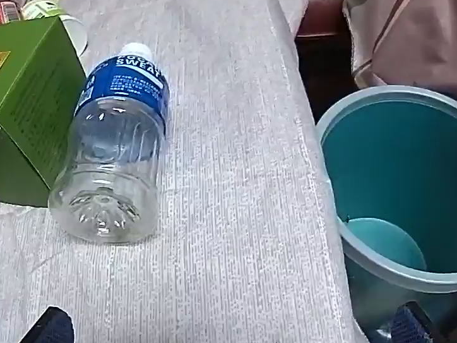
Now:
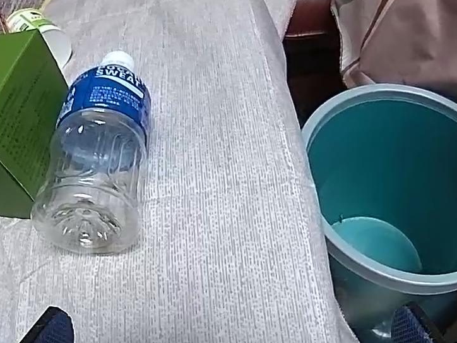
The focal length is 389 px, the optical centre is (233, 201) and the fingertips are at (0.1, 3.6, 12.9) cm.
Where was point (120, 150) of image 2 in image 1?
[141, 139]
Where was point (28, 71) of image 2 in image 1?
[48, 56]
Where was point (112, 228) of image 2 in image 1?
[130, 217]
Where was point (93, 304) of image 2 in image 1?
[108, 294]
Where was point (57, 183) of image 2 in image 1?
[75, 169]
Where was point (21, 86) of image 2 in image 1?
[41, 71]
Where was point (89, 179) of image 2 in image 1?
[108, 166]
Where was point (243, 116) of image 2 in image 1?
[261, 111]
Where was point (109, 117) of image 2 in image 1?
[130, 105]
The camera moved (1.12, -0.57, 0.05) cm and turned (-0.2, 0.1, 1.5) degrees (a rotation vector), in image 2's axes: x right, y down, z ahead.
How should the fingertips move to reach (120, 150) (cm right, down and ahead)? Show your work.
Match in image 1: (141, 139)
Lens distortion: small
Corrected for the turn = (141, 139) rotated by (0.2, -0.1, -1.5) degrees = (139, 140)
Disparity in x = 139 - 120 = 19 px
Pixels from centre = 139 - 233 = -94 px
Depth = (focal length * move right - pixels from centre * move ahead) / disparity = (389 * 1.12 - (-94) * 0.05) / 19 = (435.68 - (-4.7)) / 19 = 440.38 / 19 = 23.2 cm
Right of the camera: about -7.0 cm
Down from the camera: about -3.2 cm
Offset = (right, down, depth) - fingertips = (-7.0, -3.2, 23.2) - (0.1, 3.6, 12.9) = (-7.1, -6.8, 10.3) cm
Between the fingers? no
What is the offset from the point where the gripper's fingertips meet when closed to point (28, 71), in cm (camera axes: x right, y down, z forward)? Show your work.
Match in image 1: (48, 56)
Lens distortion: too large to triangulate
Depth: about 21.1 cm
Right of the camera: about -13.0 cm
Down from the camera: about -8.2 cm
Offset = (right, down, depth) - fingertips = (-13.0, -8.2, 21.1) - (0.1, 3.6, 12.9) = (-13.1, -11.8, 8.2) cm
Between the fingers? no
